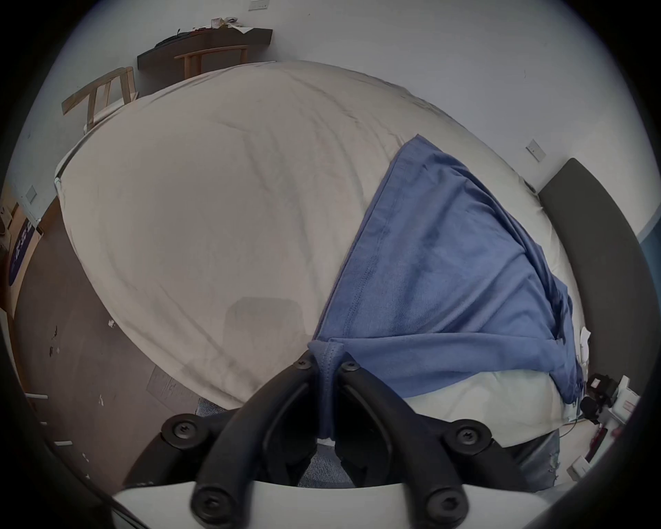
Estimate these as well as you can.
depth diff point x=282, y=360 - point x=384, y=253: -2.3 inches
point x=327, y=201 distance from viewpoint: 6.9 inches
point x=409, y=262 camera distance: 6.9 inches
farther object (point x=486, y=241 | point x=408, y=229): Point x=486, y=241
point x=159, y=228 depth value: 4.9 inches
